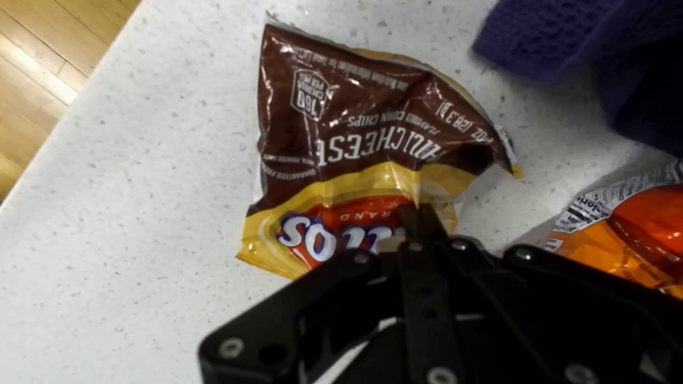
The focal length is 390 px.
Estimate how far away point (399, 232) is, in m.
0.155
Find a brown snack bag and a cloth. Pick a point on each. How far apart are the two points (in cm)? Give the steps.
Brown snack bag: pixel (380, 140), depth ≈ 15.7 cm
Cloth: pixel (544, 36), depth ≈ 14.2 cm
Difference across the image ≈ 6.8 cm
Depth difference = 15.7 − 14.2 = 1.5 cm
Distance = √(difference across the image² + depth difference²) = √(6.8² + 1.5²) = 7.0 cm
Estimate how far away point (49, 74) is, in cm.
106.6
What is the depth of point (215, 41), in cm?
15.8
